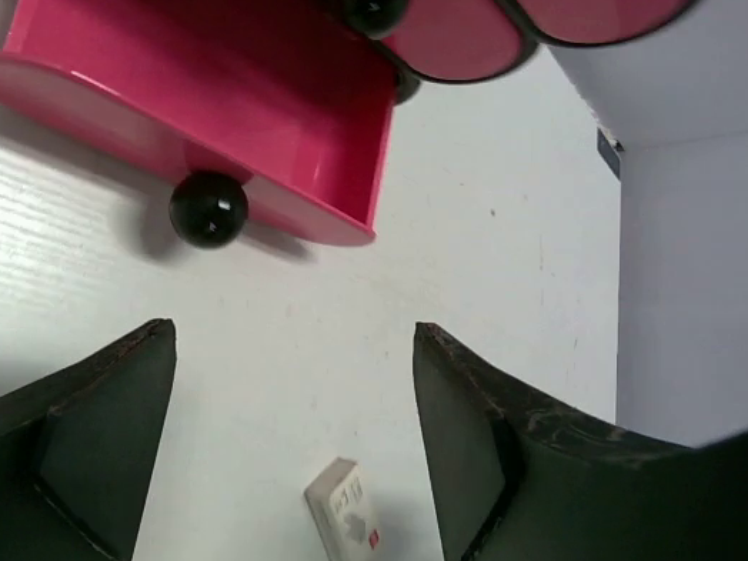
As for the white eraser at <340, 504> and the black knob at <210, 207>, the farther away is the white eraser.
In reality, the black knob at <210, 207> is 0.029 meters wide.
